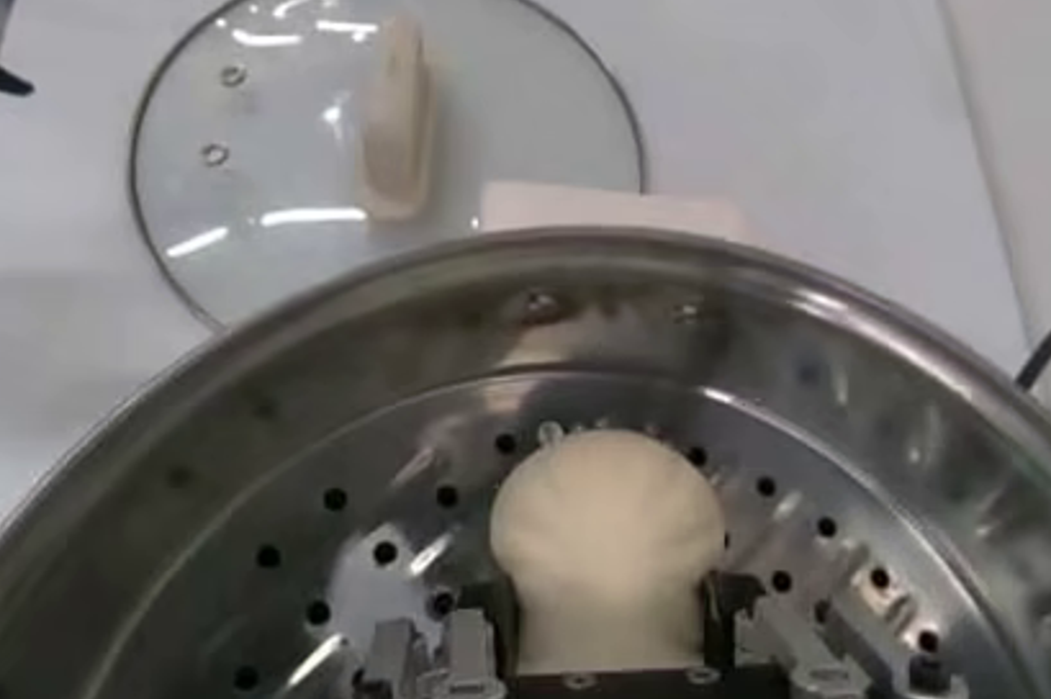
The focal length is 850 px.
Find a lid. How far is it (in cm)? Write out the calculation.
Position in the image: (265, 111)
Endpoints: (132, 191), (581, 43)
Size in pixels = √((581 - 132)² + (191 - 43)²) = 473 px
True size ≈ 27.0 cm
Depth = focal length × true size / size in pixels = 850 × 27.0 / 473 = 48.5 cm
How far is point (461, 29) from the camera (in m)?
0.504
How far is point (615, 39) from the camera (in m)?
0.524
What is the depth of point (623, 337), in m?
0.246
